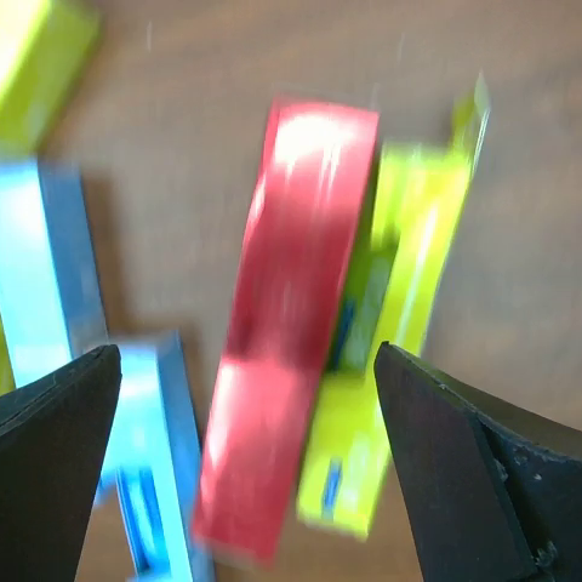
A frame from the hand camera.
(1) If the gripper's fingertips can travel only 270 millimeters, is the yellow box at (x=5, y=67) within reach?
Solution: Yes
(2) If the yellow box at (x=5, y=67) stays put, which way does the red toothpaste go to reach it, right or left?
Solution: Left
